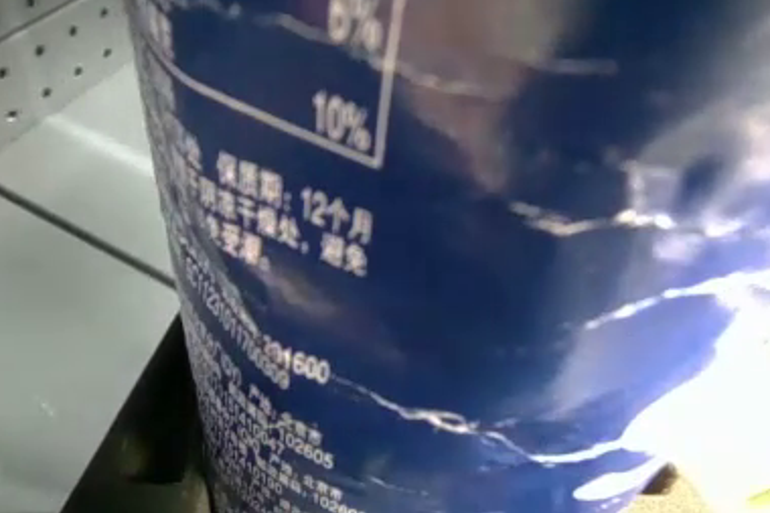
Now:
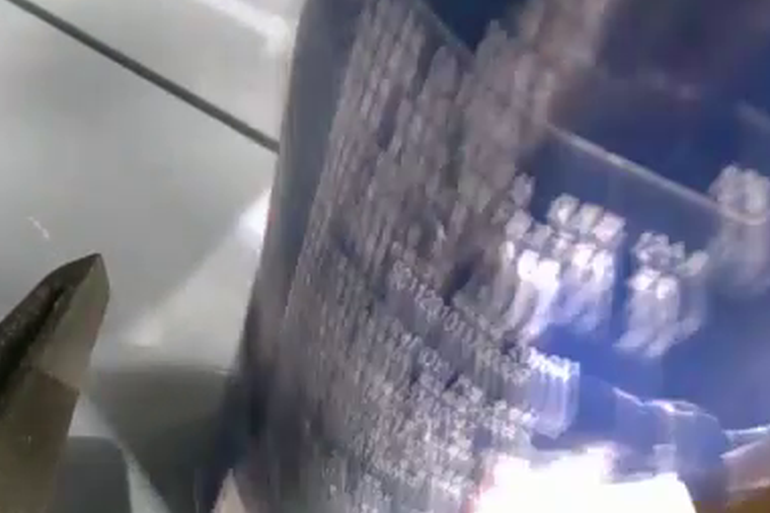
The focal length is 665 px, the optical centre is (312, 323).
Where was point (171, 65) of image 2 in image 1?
[142, 247]
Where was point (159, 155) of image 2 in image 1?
[135, 329]
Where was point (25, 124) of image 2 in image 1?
[25, 312]
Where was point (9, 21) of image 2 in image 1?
[7, 218]
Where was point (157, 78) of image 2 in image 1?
[131, 259]
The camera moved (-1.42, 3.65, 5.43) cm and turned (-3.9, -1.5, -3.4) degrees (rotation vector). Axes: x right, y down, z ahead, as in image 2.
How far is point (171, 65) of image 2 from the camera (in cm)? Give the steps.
In image 1: (142, 247)
Lens distortion: small
Corrected for the turn = (142, 247) rotated by (3.9, 1.5, 3.4) degrees = (165, 192)
Parallax in y = 192 - 65 = 127 px
Pixels from centre = 192 - 323 = -131 px
Depth = (focal length × move down - pixels from centre × move ahead) / parallax = (665 × 3.65 - (-131) × 5.43) / 127 = (2427.25 - (-711.33)) / 127 = 3138.58 / 127 = 24.7 cm
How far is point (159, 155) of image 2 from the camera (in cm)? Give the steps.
In image 1: (135, 329)
Lens distortion: small
Corrected for the turn = (135, 329) rotated by (3.9, 1.5, 3.4) degrees = (154, 274)
Parallax in y = 274 - 155 = 119 px
Pixels from centre = 274 - 323 = -49 px
Depth = (focal length × move down - pixels from centre × move ahead) / parallax = (665 × 3.65 - (-49) × 5.43) / 119 = (2427.25 - (-266.07)) / 119 = 2693.32 / 119 = 22.6 cm
